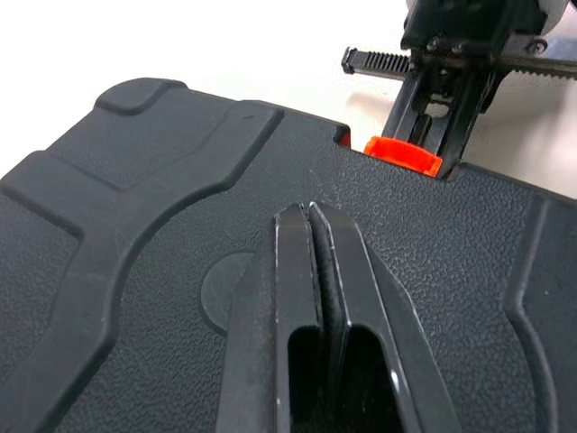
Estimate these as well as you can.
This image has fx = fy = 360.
The real-world distance between point 394,256 and point 26,313 is approximately 104 millimeters.
Of point 478,225 and point 37,172, the one farther from the camera is point 37,172.
The distance from the camera to point 394,256 comes out to 99 millimeters.
The z-distance from the camera to point 107,175 is 130 millimeters.
The distance from the camera to point 43,398 is 83 millimeters.
